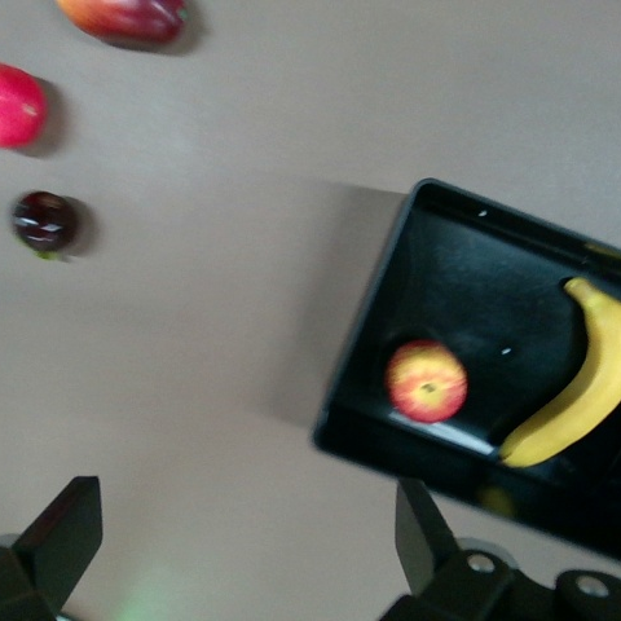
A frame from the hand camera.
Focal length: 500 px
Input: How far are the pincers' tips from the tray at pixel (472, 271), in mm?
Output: 387 millimeters
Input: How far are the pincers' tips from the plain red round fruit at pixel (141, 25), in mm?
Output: 412 millimeters
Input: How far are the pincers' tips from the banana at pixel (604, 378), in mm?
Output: 418 millimeters
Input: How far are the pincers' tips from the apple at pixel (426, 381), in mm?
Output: 311 millimeters
